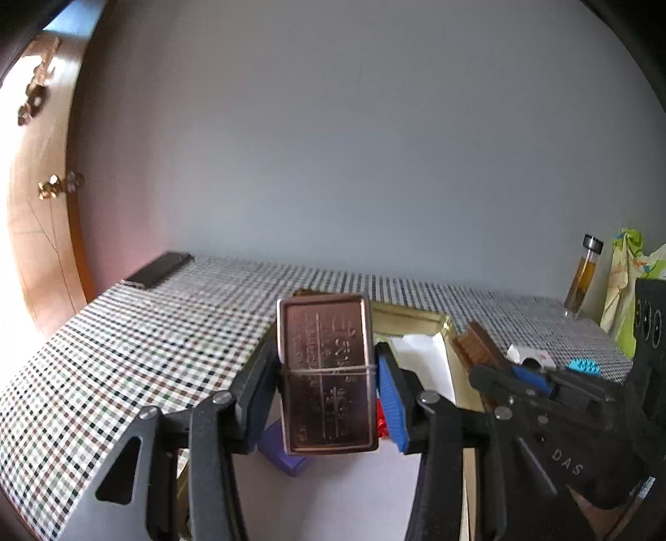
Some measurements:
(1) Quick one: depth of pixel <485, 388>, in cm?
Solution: 13.0 centimeters
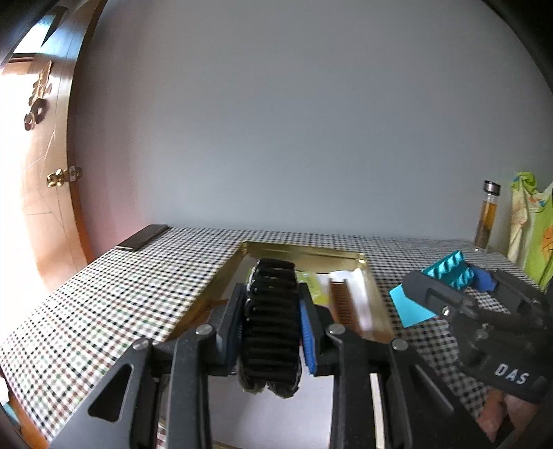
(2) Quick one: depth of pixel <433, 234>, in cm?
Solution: 48.7 centimeters
